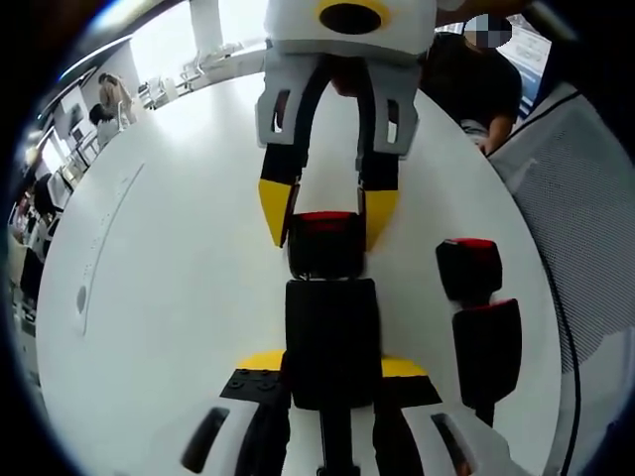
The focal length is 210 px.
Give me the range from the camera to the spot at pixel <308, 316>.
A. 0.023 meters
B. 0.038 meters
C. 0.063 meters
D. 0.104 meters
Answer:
D. 0.104 meters
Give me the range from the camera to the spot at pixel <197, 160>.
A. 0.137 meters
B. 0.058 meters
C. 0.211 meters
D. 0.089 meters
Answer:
C. 0.211 meters
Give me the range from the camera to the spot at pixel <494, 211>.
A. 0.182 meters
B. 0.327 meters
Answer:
A. 0.182 meters
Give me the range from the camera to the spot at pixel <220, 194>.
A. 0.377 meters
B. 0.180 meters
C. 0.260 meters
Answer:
B. 0.180 meters
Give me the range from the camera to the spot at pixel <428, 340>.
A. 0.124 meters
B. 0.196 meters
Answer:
A. 0.124 meters
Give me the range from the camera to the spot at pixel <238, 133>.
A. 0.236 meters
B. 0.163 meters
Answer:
A. 0.236 meters
